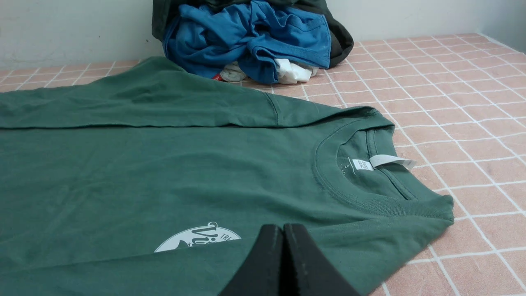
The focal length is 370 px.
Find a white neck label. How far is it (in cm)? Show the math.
Position in the image: (383, 160)
Endpoints: (369, 160), (415, 163)
Size in pixels = sqrt((415 - 369)**2 + (163 - 160)**2) = 46 px
Real size ~ 4.7 cm
Distance = focal length * real size / size in pixels = 370 * 4.7 / 46 = 37.8 cm
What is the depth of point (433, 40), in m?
0.733
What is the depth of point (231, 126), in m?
0.472
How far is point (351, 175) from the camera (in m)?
0.379
